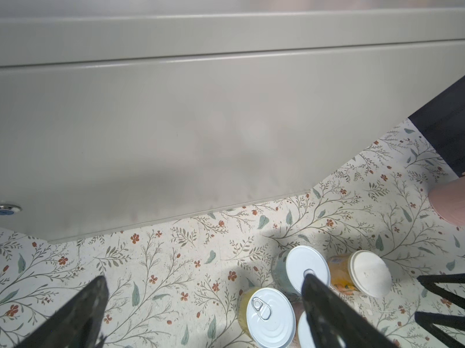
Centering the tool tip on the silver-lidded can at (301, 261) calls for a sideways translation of 0.17 m to the right.
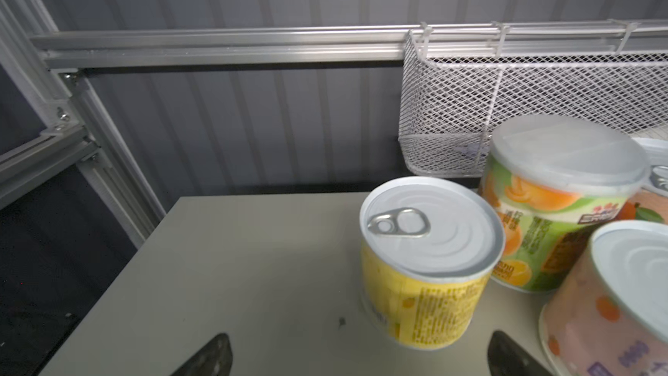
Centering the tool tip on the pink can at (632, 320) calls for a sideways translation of 0.11 m to the right.
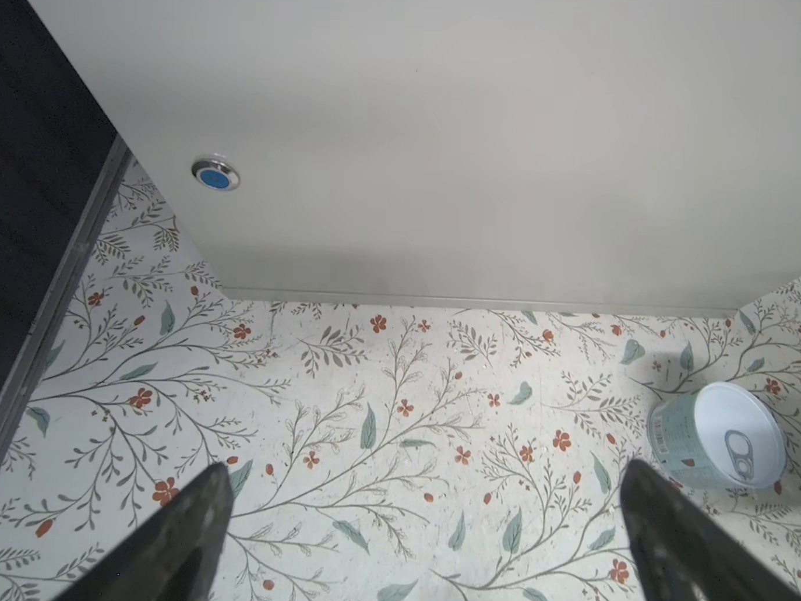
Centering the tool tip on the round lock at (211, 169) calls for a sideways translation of 0.12 m to the left.
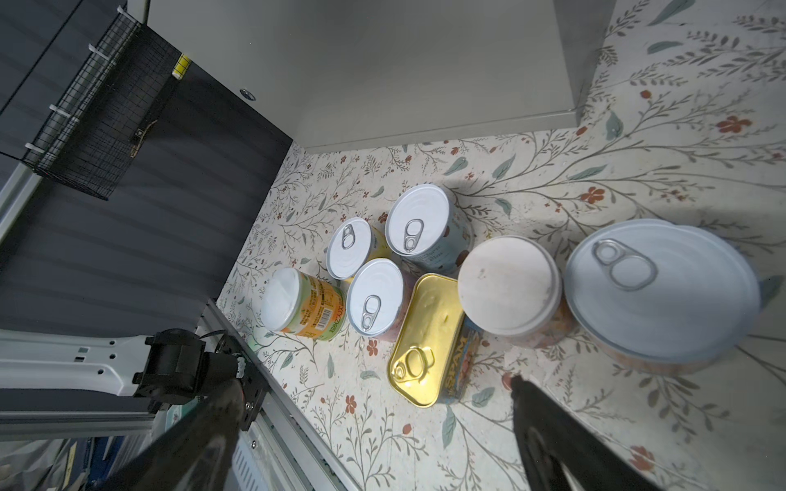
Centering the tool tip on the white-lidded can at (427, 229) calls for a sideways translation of 0.05 m to the right.
